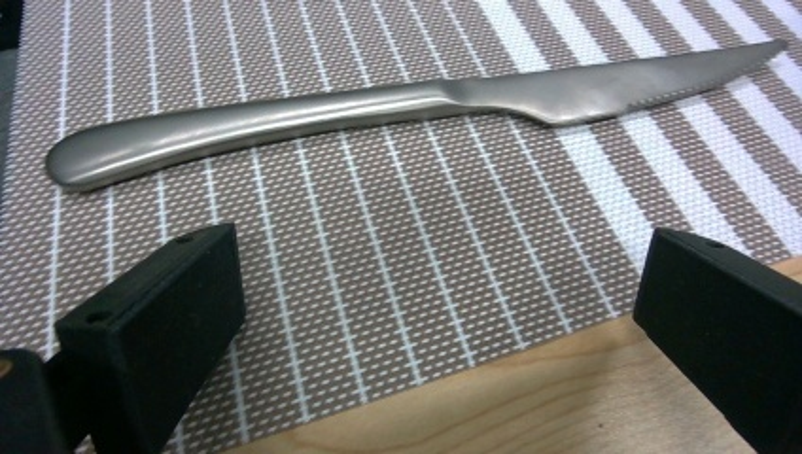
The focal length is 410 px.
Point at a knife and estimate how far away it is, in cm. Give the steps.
Position in the image: (379, 108)
Opposite edges: (45, 163), (763, 64)
Size in pixels = √((763 − 45)² + (163 − 64)²) = 725 px
Real size ≈ 21.9 cm
Depth = focal length × real size / size in pixels = 410 × 21.9 / 725 = 12.4 cm
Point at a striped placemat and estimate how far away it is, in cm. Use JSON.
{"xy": [398, 246], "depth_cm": 10.6}
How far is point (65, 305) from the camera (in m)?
0.09
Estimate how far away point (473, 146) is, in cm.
12.2
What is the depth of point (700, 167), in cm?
12.4
